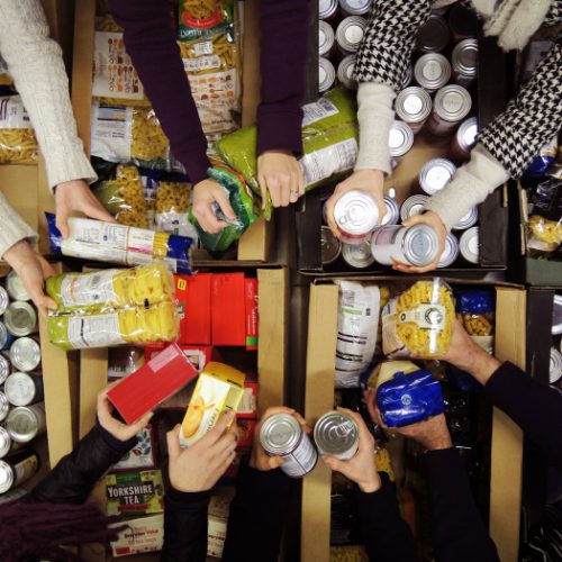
**Question:** I'm about to grab the red box near column 152, row 383. How wide is it? Use a full sentence.
**Answer:** The red box near column 152, row 383 is roughly 0.07 metres across.

**Question:** I'm about to grab the plastic wrapper near column 120, row 244. How wide is it? Use a full sentence.
**Answer:** The plastic wrapper near column 120, row 244 is roughly 0.07 metres across.

**Question:** I'm about to grab the bag of pasta near column 419, row 320. How wide is it? Use a full sentence.
**Answer:** The bag of pasta near column 419, row 320 is roughly 0.12 metres across.

**Question:** Real size comparison: the red box near column 152, row 383 versus the tin can near column 405, row 244. Which is bigger? Use a full sentence.
**Answer:** Comparing the real dimensions of the red box near column 152, row 383 and the tin can near column 405, row 244, the bigger is the red box.

**Question:** Depth estimate for the red box near column 152, row 383, please. Use a full sentence.
**Answer:** In camera coordinates, the red box near column 152, row 383 has a depth of 1.27 metres.

**Question:** Let me know the length of the plastic wrapper near column 120, row 244. Use a full sentence.
**Answer:** Judging from the image, the plastic wrapper near column 120, row 244 is about 0.25 metres long.

**Question:** If I'm looking through this camera, how far away is the plastic wrapper near column 120, row 244? Use a full sentence.
**Answer:** The plastic wrapper near column 120, row 244 sits 1.34 metres from the camera.

